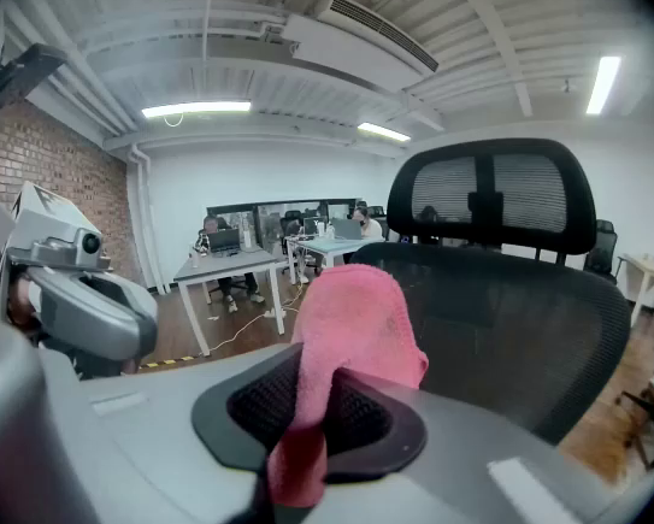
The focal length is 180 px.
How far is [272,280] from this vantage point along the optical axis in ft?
4.742

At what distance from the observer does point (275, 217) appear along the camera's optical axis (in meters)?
3.491

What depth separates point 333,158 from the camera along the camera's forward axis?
369.3 centimetres

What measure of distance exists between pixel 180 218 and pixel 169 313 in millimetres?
1640

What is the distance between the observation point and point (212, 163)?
2.579m

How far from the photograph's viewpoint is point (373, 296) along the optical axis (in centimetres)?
9.7

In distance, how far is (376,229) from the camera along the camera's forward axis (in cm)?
216.0

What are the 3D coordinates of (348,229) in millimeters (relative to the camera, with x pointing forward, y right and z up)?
(1887, 229, 342)

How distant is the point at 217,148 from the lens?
254.8cm

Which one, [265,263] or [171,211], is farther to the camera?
[171,211]

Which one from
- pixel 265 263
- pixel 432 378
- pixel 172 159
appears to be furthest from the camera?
pixel 172 159

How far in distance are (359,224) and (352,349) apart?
1826 millimetres

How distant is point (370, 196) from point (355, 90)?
2812 millimetres

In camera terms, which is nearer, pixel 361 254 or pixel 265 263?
pixel 361 254

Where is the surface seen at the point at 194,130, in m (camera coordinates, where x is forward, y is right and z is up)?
(1.872, -1.879, 1.896)

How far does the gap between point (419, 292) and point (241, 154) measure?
361.4 centimetres

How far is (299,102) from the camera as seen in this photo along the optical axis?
2367 mm
